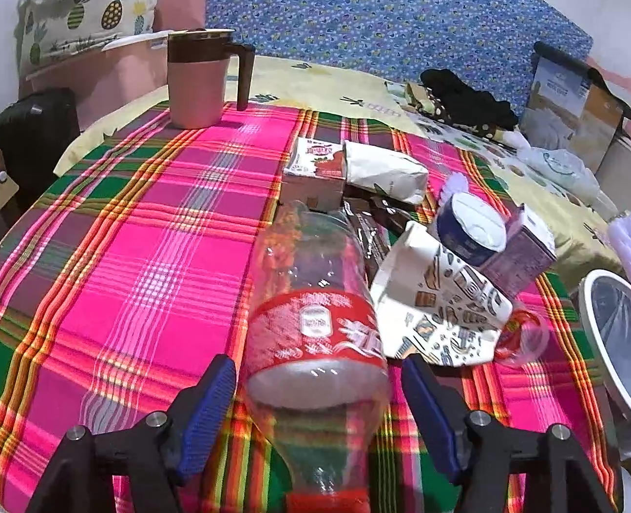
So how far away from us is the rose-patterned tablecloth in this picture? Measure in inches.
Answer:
no rose-patterned tablecloth in view
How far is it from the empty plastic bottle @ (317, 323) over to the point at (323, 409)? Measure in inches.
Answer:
1.2 in
